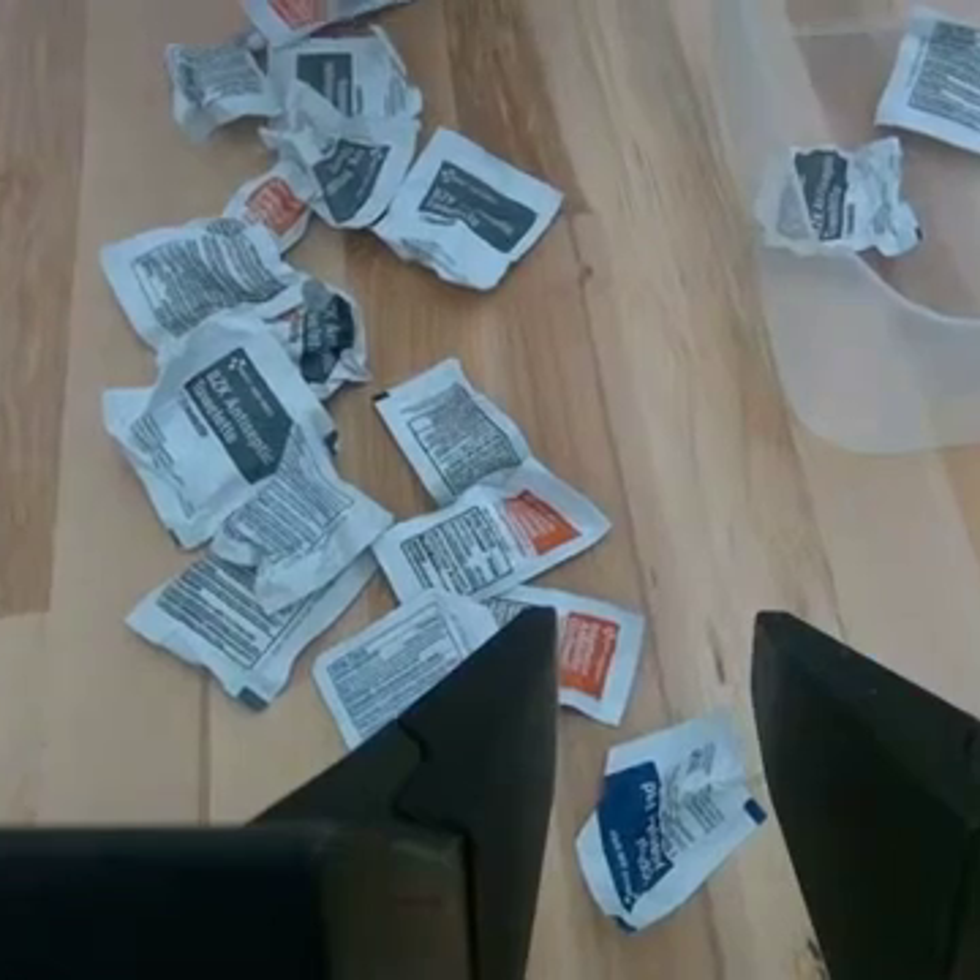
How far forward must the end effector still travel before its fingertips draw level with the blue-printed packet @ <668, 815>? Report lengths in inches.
about 3.3 inches

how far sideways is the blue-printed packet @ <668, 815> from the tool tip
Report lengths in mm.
right 14 millimetres

